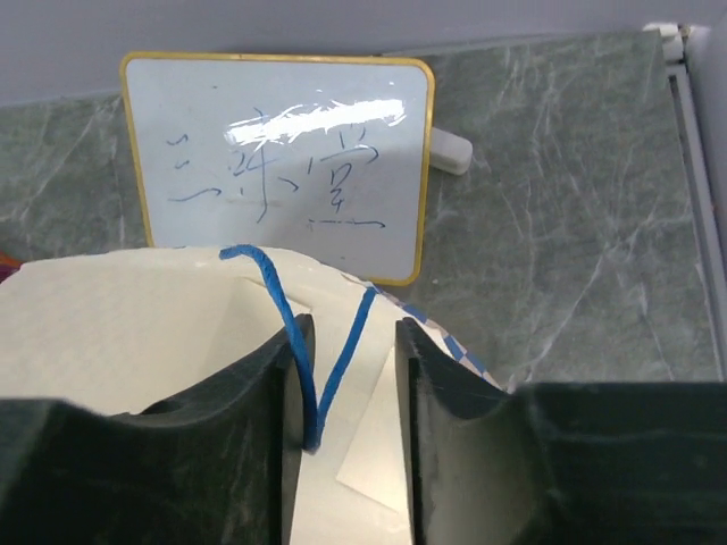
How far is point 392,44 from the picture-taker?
20.44 inches

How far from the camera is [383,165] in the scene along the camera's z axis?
1.355 ft

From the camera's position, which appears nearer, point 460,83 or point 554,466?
point 554,466

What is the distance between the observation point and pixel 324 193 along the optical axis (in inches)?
17.03

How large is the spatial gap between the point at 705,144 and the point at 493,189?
0.23 meters

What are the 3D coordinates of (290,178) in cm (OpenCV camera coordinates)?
(-7.9, -8.8, 43.3)

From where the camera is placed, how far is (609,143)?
18.69 inches

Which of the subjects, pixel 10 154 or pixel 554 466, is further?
pixel 10 154

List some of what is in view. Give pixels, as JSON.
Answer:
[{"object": "thin blue cord handle", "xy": [294, 332]}]

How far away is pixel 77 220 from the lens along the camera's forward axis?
0.55 metres

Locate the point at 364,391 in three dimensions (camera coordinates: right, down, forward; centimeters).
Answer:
(-0.8, 12.6, 46.3)

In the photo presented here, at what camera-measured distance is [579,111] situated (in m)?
0.48

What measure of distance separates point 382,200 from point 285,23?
23.1cm

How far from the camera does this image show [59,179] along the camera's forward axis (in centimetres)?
56.6

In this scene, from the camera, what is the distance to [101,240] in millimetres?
542

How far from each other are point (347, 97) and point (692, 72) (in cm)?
39.6

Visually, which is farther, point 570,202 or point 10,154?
point 10,154

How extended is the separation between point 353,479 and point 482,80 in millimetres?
455
